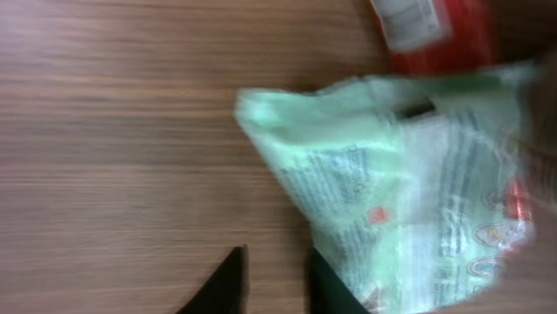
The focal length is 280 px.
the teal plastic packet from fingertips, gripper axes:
3.8 centimetres to the right; 3.0 centimetres up; 0.5 centimetres forward
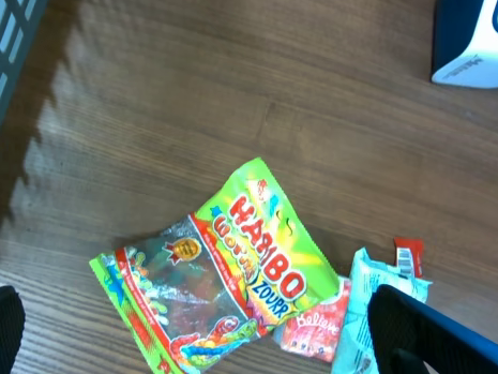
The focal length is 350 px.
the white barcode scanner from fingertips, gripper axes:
25.3 centimetres to the right; 5.3 centimetres up; 25.6 centimetres forward
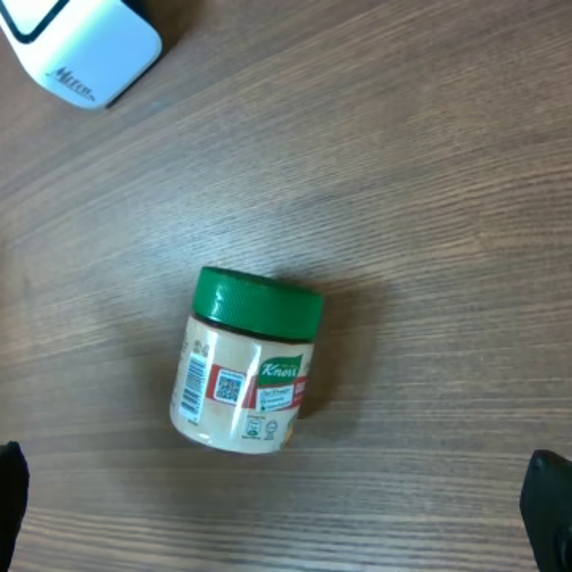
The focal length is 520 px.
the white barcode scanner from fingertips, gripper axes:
12.8 centimetres to the left; 7.5 centimetres up; 30.5 centimetres forward
